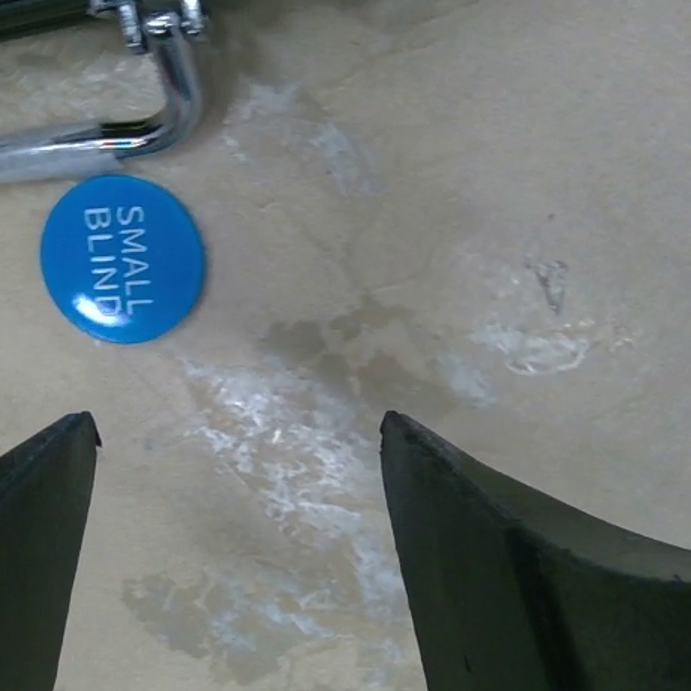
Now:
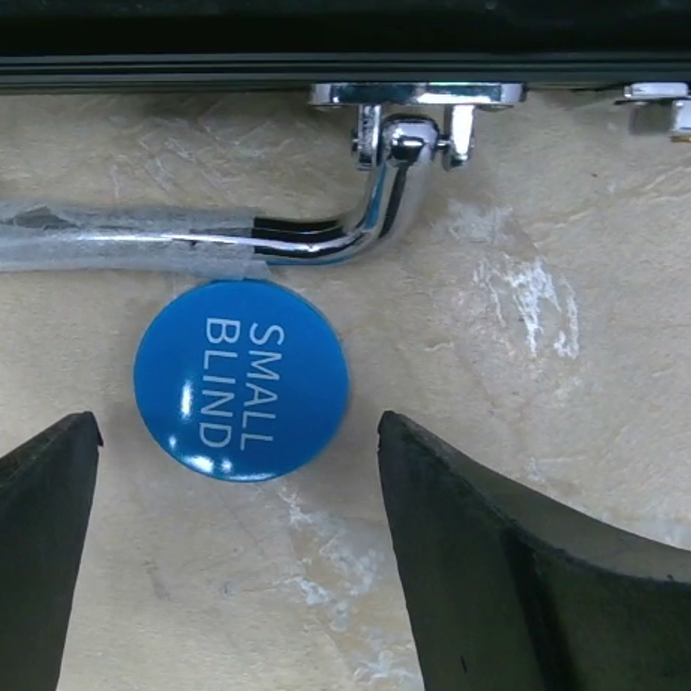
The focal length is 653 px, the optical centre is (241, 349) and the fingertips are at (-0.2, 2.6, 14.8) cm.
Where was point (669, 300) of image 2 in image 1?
[443, 134]
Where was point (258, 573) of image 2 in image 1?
[171, 427]
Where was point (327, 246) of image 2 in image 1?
[155, 135]
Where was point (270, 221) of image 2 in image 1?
[112, 124]
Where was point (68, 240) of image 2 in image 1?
out of view
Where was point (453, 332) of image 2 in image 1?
[277, 192]
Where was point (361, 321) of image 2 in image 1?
[205, 195]
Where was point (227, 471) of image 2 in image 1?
[124, 335]
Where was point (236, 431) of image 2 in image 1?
[123, 300]
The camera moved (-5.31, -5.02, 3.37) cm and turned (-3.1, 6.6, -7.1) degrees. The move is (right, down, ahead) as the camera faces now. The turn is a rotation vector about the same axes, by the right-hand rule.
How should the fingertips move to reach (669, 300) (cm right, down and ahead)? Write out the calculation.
In image 1: (443, 134)
Lens distortion: small
Without the rotation = (443, 134) rotated by (3.1, -6.6, 7.1) degrees = (393, 123)
Shift in x = 393 - 669 = -276 px
Pixels from centre = 393 - 241 = 152 px
Depth = (focal length * move right - pixels from centre * move ahead) / shift = (653 * (-5.31) - 152 * 3.37) / (-276) = (-3467.43 - 512.24) / (-276) = -3979.67 / (-276) = 14.4 cm
Right of the camera = (x - centre x) * depth / focal length = (669 - 241) * 14.4 / 653 = 9.4 cm
Down from the camera = (y - centre y) * depth / focal length = (300 - 349) * 14.4 / 653 = -1.1 cm
From the fingertips = (right, down, depth) - fingertips = (9.4, -1.1, 14.4) - (-0.2, 2.6, 14.8) = (9.6, -3.7, -0.4) cm
Between the fingers? no
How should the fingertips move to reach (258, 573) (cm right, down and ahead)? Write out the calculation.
In image 1: (171, 427)
Lens distortion: small
Without the rotation = (171, 427) rotated by (3.1, -6.6, 7.1) degrees = (87, 379)
Shift in y = 379 - 573 = -194 px
Pixels from centre = 379 - 349 = 30 px
Depth = (focal length * move down - pixels from centre * move ahead) / shift = (653 * (-5.02) - 30 * 3.37) / (-194) = (-3278.06 - 101.1) / (-194) = -3379.16 / (-194) = 17.4 cm
Right of the camera = (x - centre x) * depth / focal length = (258 - 241) * 17.4 / 653 = 0.5 cm
Down from the camera = (y - centre y) * depth / focal length = (573 - 349) * 17.4 / 653 = 6.0 cm
From the fingertips = (right, down, depth) - fingertips = (0.5, 6.0, 17.4) - (-0.2, 2.6, 14.8) = (0.7, 3.4, 2.6) cm
Between the fingers? no
